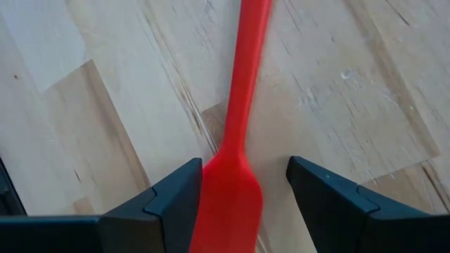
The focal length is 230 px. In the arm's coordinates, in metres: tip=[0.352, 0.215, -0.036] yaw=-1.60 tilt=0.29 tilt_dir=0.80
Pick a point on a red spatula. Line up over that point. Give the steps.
Red spatula: at (238, 133)
Going straight down, the gripper lands at: (251, 165)
Offset right in the picture ~ -0.004 m
Offset up in the picture ~ 0.017 m
Picture right, in the arm's axes = (cos(yaw), sin(yaw)) = (cos(-1.60), sin(-1.60)) = (-0.029, -1.000)
Picture up, in the arm's axes = (-sin(yaw), cos(yaw)) = (1.000, -0.029)
Move = offset right * picture right + offset up * picture up = -0.004 * (-0.029, -1.000) + 0.017 * (1.000, -0.029) = (0.017, 0.004) m
New position = tip + move = (0.352, 0.215) + (0.017, 0.004) = (0.369, 0.219) m
Length of the move = sqrt(0.017**2 + 0.004**2) = 0.017 m
Lined up before the move (within 0.02 m)? 0.017 < 0.02, so yes
